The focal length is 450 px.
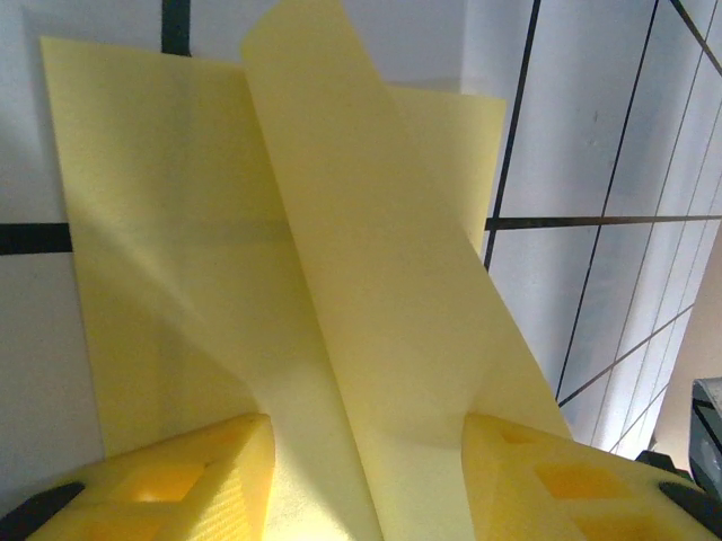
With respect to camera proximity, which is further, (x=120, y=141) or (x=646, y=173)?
(x=646, y=173)

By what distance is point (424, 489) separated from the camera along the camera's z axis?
10.2cm

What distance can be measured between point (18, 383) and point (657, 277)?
38.1 cm

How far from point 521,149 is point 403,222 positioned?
8.0 cm

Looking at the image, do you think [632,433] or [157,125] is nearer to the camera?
[157,125]

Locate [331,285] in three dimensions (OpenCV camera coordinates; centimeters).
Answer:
(-0.5, 0.2, 8.2)

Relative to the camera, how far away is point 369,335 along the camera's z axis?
85 millimetres

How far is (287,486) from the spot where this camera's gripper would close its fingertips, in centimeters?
2.6

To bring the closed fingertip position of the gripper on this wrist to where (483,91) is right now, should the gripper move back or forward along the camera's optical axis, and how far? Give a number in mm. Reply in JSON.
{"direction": "forward", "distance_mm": 23}

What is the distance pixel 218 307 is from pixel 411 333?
35 mm

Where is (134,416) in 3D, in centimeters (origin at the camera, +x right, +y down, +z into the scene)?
(-3.7, 2.4, 7.3)

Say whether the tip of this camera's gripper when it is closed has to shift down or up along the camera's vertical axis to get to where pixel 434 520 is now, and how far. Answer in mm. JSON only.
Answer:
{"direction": "down", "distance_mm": 25}

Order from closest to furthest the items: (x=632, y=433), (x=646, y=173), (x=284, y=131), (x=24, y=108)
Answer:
1. (x=24, y=108)
2. (x=284, y=131)
3. (x=646, y=173)
4. (x=632, y=433)

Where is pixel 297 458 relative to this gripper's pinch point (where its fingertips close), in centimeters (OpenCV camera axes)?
(-1.6, 0.9, 1.0)

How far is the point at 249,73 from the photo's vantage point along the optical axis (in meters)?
0.071

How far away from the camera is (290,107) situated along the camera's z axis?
72 millimetres

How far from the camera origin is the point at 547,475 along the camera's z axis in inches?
2.78

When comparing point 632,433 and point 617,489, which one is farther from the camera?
point 632,433

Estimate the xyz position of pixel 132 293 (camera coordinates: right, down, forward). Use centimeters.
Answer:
(-3.4, 0.3, 6.8)

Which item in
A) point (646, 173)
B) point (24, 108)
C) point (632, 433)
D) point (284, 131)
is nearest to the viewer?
point (24, 108)

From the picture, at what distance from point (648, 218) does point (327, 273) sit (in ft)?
0.855

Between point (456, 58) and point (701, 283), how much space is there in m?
0.596

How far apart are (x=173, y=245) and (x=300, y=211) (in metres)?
0.022

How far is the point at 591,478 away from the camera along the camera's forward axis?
0.070m

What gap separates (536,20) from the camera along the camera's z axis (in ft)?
0.410

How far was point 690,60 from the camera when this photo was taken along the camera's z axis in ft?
0.795

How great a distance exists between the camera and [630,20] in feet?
0.561
